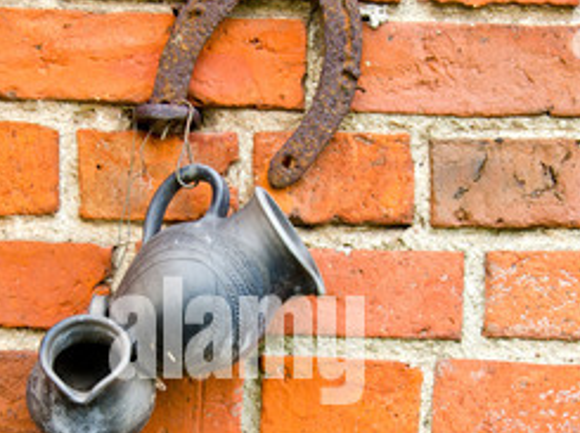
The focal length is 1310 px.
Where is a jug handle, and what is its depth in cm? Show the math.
Pixel: (178, 185)
Opposite edges: (145, 218), (221, 178)
Apparent size = √((221 - 145)² + (218 - 178)²) = 86 px
True size ≈ 5.9 cm
Distance = focal length × true size / apparent size = 1310 × 5.9 / 86 = 89.9 cm
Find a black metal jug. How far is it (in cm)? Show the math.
Pixel: (209, 280)
Opposite edges: (136, 358), (278, 207)
Apparent size = √((278 - 136)² + (358 - 207)²) = 207 px
True size ≈ 13.7 cm
Distance = focal length × true size / apparent size = 1310 × 13.7 / 207 = 86.7 cm
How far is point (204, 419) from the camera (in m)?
0.97
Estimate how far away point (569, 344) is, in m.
0.97
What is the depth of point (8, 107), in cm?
96.0
